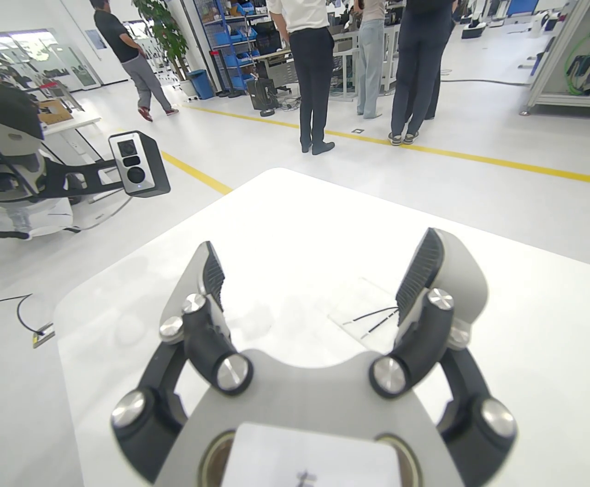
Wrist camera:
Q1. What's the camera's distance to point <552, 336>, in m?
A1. 0.259

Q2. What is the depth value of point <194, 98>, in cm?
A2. 479.6

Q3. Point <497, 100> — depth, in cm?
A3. 255.7

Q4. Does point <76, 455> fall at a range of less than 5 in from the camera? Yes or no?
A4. No

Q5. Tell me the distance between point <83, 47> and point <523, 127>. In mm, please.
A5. 8133

